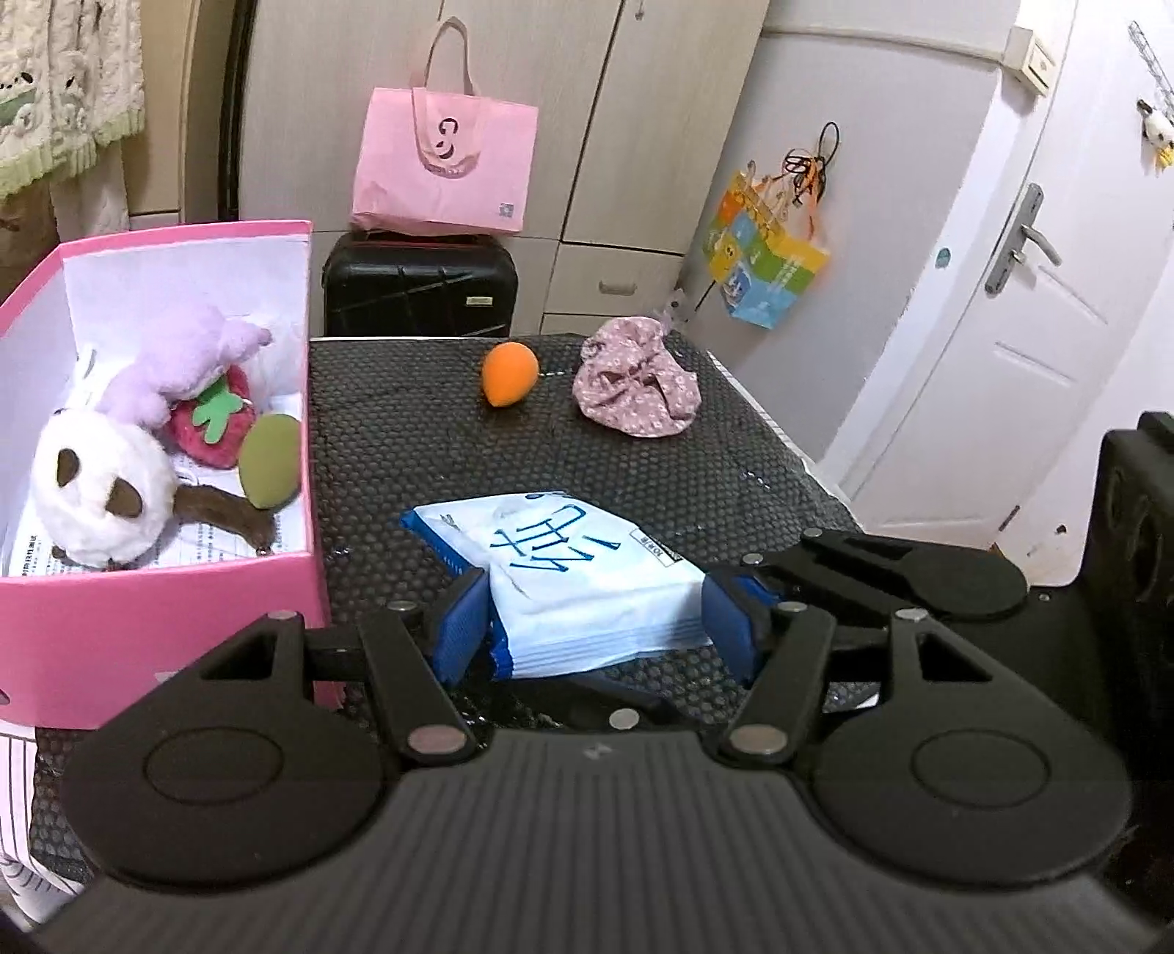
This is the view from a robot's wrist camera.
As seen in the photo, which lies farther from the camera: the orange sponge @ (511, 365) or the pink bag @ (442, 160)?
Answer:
the pink bag
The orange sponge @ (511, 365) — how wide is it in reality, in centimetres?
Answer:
4.4 cm
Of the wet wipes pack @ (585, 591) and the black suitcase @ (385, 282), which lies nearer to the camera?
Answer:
the wet wipes pack
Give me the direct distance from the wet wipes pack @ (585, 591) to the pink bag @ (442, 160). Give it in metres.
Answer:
0.939 m
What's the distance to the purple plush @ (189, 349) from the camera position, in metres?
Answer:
0.236 m
